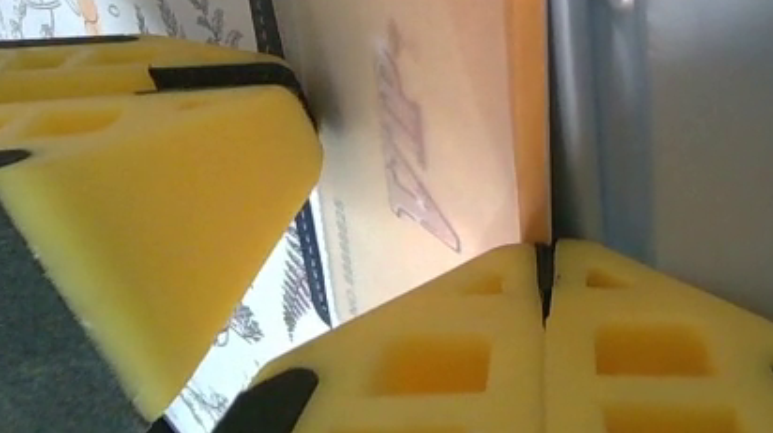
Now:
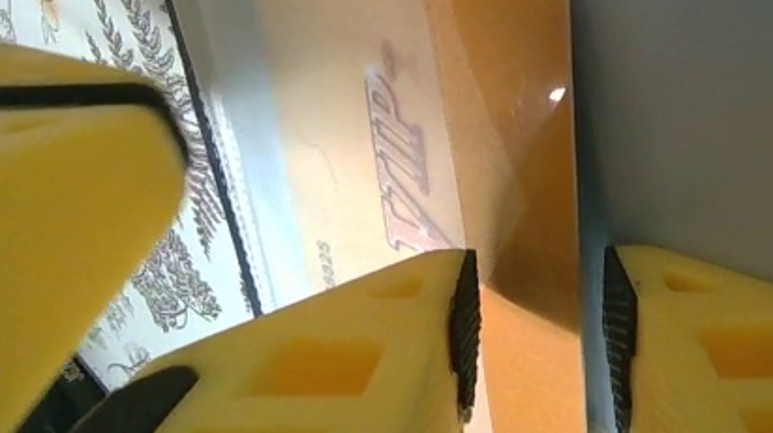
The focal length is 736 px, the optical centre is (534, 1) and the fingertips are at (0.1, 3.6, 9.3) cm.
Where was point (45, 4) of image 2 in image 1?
[89, 25]
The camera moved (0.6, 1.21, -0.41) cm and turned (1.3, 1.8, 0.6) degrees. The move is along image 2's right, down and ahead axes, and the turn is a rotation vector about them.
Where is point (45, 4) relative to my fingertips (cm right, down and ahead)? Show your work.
Same point in image 1: (89, 25)
Lens distortion: small
With the camera's turn undone = (89, 25) rotated by (-1.3, -1.8, -0.6) degrees = (57, 47)
Parallax in y = 47 - 4 = 43 px
Pixels from centre = 47 - 1 = 46 px
Depth = (focal length · move down - pixels from centre · move ahead) / parallax = (736 · 1.21 - 46 · (-0.41)) / 43 = (890.56 - (-18.86)) / 43 = 909.42 / 43 = 21.1 cm
Right of the camera ≈ -14.2 cm
Down from the camera ≈ 0.1 cm
From the fingertips = (right, down, depth) - fingertips = (-14.2, 0.1, 21.1) - (0.1, 3.6, 9.3) = (-14.3, -3.5, 11.8) cm
Would the fingertips close on that exact spot? no
